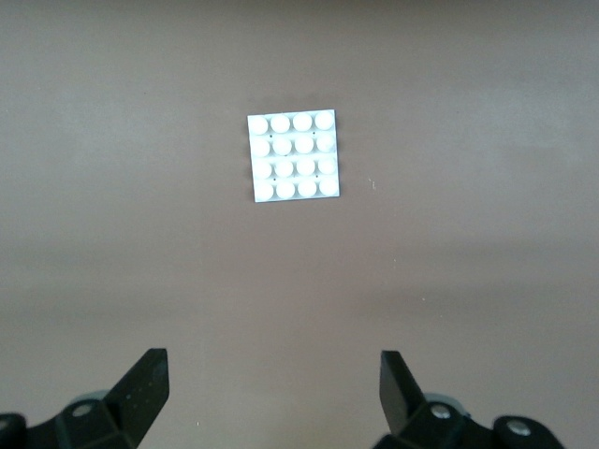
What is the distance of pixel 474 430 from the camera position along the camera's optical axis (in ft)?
0.34

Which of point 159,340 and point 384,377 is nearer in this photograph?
point 384,377

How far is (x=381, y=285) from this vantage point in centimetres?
56.7

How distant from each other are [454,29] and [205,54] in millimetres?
360

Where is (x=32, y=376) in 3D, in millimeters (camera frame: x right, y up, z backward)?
(-442, -247, -588)

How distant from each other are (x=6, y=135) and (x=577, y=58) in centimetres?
84.6

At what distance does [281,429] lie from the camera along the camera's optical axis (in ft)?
1.97

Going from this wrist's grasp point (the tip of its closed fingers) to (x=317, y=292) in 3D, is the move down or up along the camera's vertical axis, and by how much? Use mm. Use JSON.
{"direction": "down", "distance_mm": 44}

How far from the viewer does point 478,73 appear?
0.52m

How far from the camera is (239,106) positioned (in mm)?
530

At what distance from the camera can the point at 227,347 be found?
0.58 m

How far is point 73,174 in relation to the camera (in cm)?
54.3

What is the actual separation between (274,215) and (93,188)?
279 mm

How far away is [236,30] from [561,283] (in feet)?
2.06

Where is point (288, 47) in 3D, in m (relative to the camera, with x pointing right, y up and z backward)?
(-0.019, 0.257, -0.519)

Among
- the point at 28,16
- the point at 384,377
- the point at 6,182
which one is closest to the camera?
the point at 384,377

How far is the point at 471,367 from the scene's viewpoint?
58.6cm

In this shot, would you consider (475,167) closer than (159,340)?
Yes

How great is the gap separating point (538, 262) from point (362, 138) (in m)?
0.34

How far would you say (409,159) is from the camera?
0.54 metres

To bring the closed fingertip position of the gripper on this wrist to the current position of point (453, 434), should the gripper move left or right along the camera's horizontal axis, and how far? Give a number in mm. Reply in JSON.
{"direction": "right", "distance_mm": 51}

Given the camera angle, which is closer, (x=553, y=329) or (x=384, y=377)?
(x=384, y=377)

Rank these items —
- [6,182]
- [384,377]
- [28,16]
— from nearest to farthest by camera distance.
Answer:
[384,377] < [28,16] < [6,182]

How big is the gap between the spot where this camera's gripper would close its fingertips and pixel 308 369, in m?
0.46

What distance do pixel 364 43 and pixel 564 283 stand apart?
0.48m

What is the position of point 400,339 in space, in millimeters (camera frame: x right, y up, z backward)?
(157, -181, -579)

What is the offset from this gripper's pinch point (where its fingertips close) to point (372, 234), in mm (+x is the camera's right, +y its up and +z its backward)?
(118, 47, -393)
